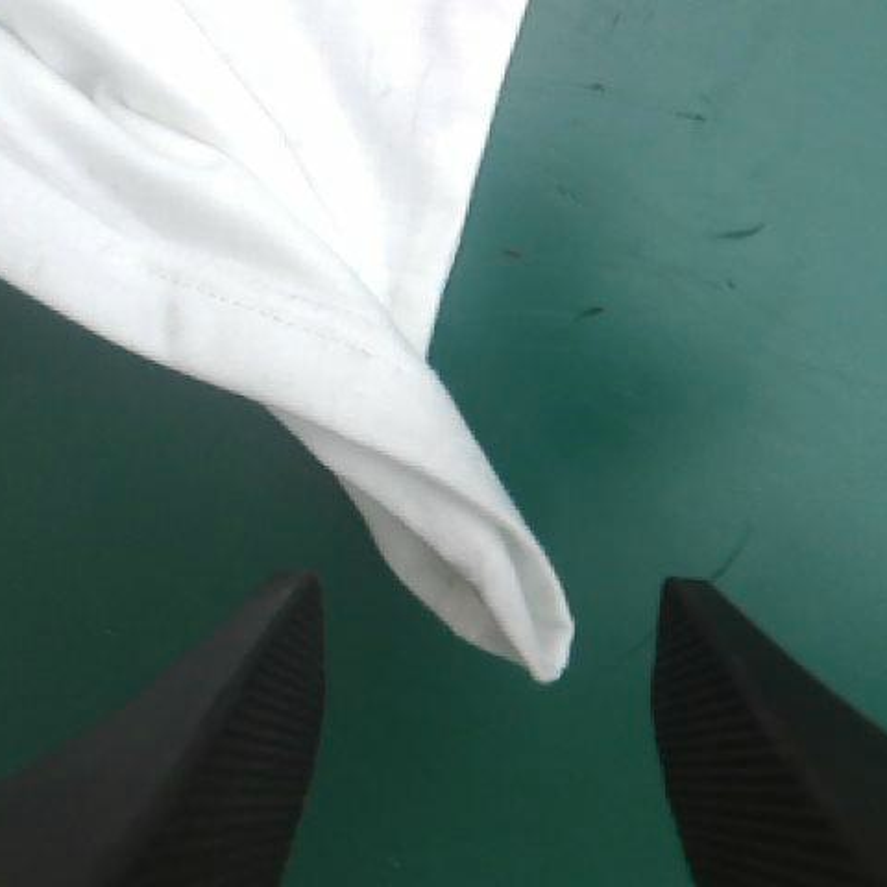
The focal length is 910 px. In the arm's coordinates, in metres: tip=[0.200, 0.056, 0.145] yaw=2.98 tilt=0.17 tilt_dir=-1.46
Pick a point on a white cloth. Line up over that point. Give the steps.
White cloth: at (228, 183)
Going straight down, the gripper lands at: (494, 560)
Offset right in the image ≈ -0.049 m
Offset up in the image ≈ 0.060 m
Image right, in the arm's axes = (cos(yaw), sin(yaw)) = (cos(2.98), sin(2.98)) = (-0.987, 0.161)
Image up, in the arm's axes = (-sin(yaw), cos(yaw)) = (-0.161, -0.987)
Move = offset right × image right + offset up × image up = -0.049 × (-0.987, 0.161) + 0.060 × (-0.161, -0.987) = (0.039, -0.067) m
Target = tip + move = (0.200, 0.056) + (0.039, -0.067) = (0.239, -0.011) m
Length of the move = √(0.039² + (-0.067)²) = 0.078 m
Lined up already (within 0.02 m)? 0.078 ≥ 0.02, so no
